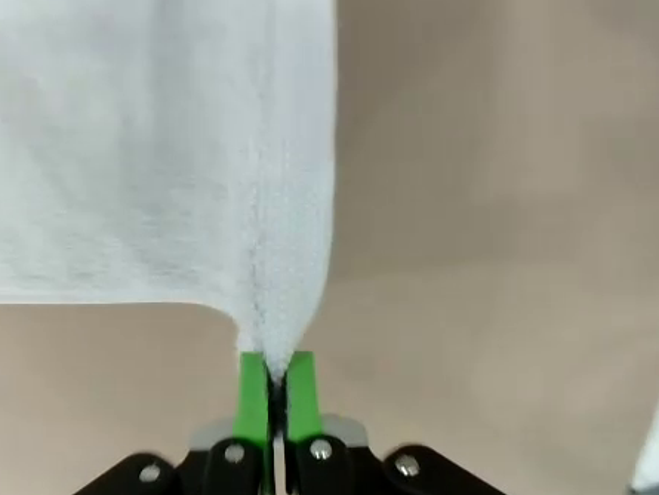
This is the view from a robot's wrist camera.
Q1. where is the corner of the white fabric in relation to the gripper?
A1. the corner of the fabric is pinched between the gripper's two fingertips.

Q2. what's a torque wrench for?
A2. it's for tightening a bolt or nut to a specific torque so it's neither too loose nor too tight.

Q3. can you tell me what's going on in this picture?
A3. a robot gripper with green tips is holding a piece of white cloth by its corner over a plain, blurry beige-brown background.

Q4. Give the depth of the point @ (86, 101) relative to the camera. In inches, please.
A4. 8.6

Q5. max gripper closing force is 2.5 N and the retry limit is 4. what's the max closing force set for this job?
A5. the max closing force is 2.5 N.

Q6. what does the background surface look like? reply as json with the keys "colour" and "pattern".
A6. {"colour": "beige-brown", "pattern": "mostly plain"}

